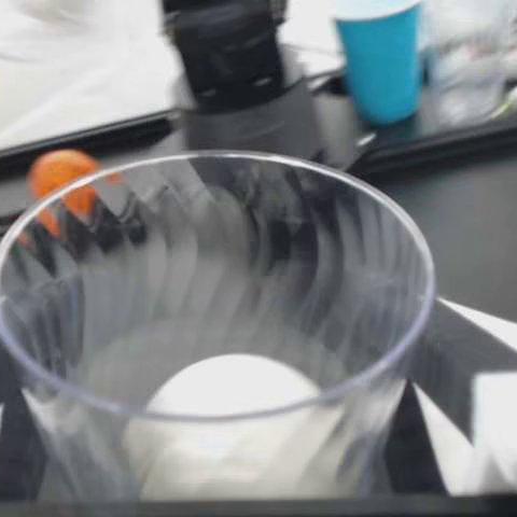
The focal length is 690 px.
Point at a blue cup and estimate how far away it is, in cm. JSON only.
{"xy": [378, 29], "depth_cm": 59.6}
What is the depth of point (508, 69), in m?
0.667
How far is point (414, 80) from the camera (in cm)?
64.2
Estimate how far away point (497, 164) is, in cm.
57.2
